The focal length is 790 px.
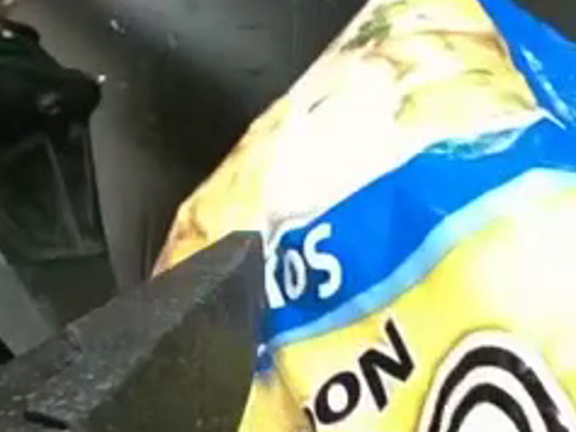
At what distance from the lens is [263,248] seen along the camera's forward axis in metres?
0.113

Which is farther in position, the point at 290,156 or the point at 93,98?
the point at 93,98

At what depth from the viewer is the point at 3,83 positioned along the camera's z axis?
6.38 inches

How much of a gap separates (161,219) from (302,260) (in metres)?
0.104

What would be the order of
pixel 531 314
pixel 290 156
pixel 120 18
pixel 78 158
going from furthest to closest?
pixel 120 18 → pixel 78 158 → pixel 290 156 → pixel 531 314

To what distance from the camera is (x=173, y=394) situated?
3.19 inches

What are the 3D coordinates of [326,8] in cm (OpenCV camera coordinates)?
(0.9, -4.9, 18.6)

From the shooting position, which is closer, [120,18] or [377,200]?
[377,200]

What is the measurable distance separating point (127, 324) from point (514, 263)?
3.8 centimetres

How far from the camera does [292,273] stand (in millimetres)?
109

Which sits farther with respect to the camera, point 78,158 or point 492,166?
point 78,158

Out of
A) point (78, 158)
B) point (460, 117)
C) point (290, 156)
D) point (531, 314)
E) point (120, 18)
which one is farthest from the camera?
point (120, 18)

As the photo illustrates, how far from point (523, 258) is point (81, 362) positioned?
0.139 feet

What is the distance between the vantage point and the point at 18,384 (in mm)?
72

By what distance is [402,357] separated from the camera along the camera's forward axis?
0.087 meters

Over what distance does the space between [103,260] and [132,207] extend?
0.165 ft

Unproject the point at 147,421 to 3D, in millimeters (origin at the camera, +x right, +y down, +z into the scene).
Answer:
(-12, 18, 76)

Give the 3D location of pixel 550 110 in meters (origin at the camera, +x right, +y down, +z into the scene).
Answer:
(0.033, -0.013, 0.095)

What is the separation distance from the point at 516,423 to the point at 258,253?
0.044 m

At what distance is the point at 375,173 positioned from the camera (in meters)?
0.102

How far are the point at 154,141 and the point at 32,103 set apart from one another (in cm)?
5.3

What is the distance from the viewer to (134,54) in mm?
243

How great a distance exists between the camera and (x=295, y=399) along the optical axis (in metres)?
0.105
